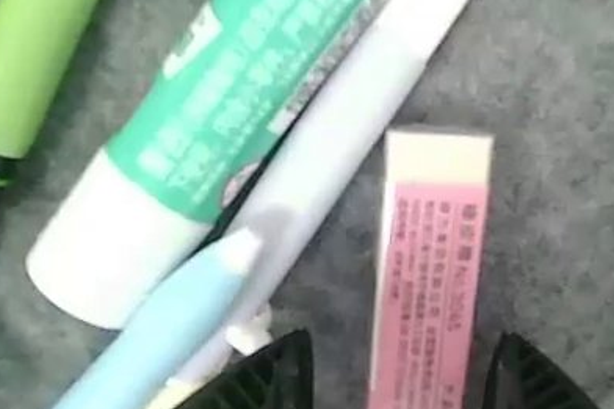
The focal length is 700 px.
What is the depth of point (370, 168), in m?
0.12
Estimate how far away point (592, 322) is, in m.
0.13
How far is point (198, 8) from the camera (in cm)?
11.3
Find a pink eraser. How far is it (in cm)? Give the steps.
Pixel: (437, 170)
Endpoints: (376, 303), (473, 311)
Size in the image = sqrt((473 - 376)**2 + (311 - 303)**2) = 97 px
Physical size ~ 1.6 cm
Distance from the camera = focal length * physical size / size in the image = 700 * 1.6 / 97 = 11.5 cm
